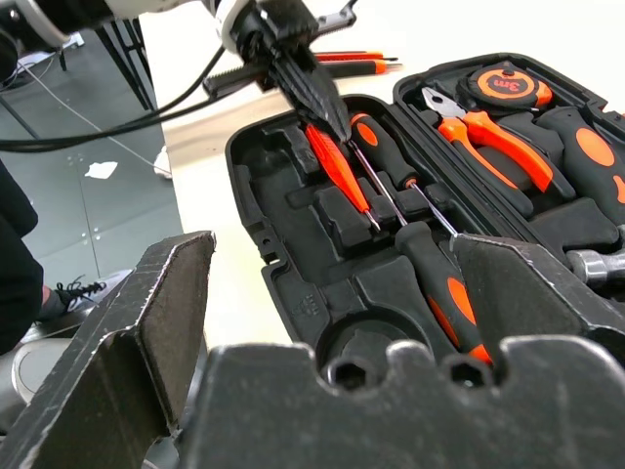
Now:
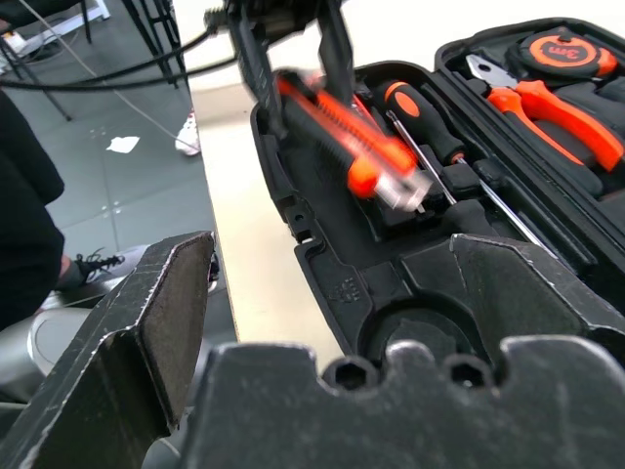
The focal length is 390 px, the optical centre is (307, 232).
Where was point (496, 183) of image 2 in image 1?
[443, 205]
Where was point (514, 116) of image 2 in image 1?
[460, 145]
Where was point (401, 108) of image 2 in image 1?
[362, 138]
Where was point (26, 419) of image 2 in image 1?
on the gripper
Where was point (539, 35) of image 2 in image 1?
[486, 69]
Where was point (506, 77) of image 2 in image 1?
[456, 108]
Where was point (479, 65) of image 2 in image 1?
[433, 97]
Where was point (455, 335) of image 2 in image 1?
hidden
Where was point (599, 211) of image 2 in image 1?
[528, 230]
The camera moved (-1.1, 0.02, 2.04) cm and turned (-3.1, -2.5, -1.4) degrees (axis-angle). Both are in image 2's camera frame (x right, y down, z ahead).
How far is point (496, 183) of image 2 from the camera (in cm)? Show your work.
Same point in image 1: (443, 205)
Lens distortion: small
With the camera's turn undone = (443, 205) rotated by (3.1, 2.5, 1.4) degrees = (464, 187)
Disparity in x = 464 − 496 = -32 px
Pixels from centre = 464 − 307 = 157 px
Depth = (focal length × move right − pixels from centre × move ahead) ÷ disparity = (390 × (-1.1) − 157 × 2.04) ÷ (-32) = (-429 − 320.28) ÷ (-32) = -749.28 ÷ (-32) = 23.4 cm
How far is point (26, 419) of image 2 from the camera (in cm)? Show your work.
Same point in image 1: it moves with the camera, so can't triangulate
Depth ≈ 5.0 cm
